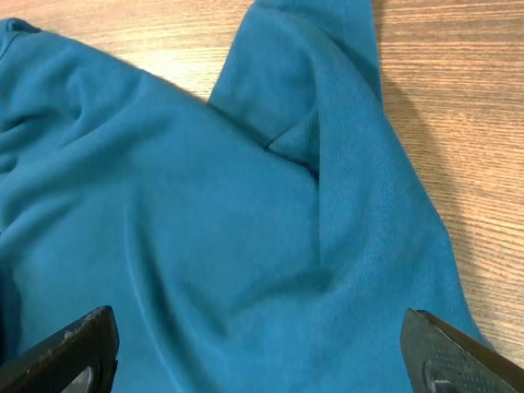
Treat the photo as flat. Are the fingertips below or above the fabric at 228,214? below
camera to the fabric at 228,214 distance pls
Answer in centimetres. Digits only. 27.8
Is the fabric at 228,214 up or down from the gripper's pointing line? down
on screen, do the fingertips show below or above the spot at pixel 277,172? below
